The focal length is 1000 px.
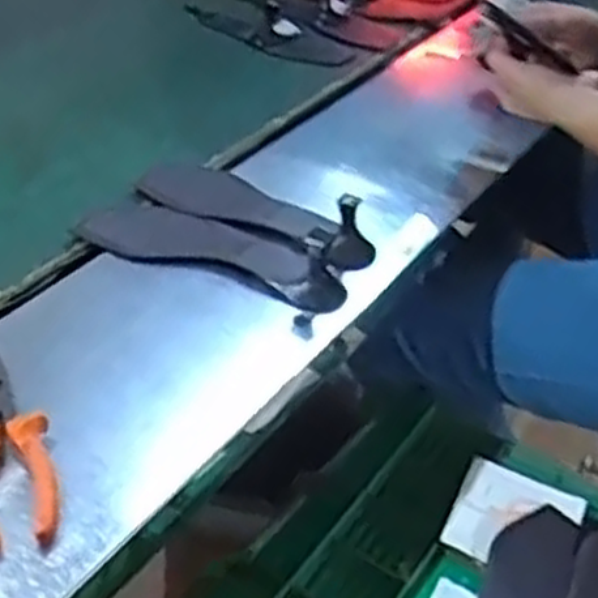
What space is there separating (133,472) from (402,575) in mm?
295

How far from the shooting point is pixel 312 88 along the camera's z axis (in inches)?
43.37

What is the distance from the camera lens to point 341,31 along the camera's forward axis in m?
1.19

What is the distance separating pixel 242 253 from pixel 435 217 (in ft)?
0.72

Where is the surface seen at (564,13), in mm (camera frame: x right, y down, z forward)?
(272, -292, 1010)

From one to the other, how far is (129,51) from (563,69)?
1.637 ft

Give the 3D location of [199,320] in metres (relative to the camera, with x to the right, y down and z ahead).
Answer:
(-0.072, 0.015, 0.719)

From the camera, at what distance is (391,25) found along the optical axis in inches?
48.17

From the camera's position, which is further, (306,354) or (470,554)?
(470,554)

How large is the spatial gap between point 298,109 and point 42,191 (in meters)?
0.32

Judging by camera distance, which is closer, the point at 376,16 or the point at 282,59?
the point at 282,59

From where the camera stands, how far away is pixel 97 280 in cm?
74.6

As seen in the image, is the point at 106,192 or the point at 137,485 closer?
the point at 137,485

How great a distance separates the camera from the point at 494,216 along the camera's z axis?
1.13 meters

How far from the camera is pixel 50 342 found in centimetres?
66.3

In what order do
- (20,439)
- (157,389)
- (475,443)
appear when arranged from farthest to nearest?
(475,443)
(157,389)
(20,439)

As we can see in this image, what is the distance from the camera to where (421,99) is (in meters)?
1.07

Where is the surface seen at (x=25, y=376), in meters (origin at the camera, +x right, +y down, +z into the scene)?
(-0.175, 0.049, 0.641)

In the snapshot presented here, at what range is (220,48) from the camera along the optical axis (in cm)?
114.3

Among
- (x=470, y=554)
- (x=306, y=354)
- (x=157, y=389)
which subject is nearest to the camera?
(x=157, y=389)

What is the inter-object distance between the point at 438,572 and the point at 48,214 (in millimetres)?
437

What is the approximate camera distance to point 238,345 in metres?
0.72

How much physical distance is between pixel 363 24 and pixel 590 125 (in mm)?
453
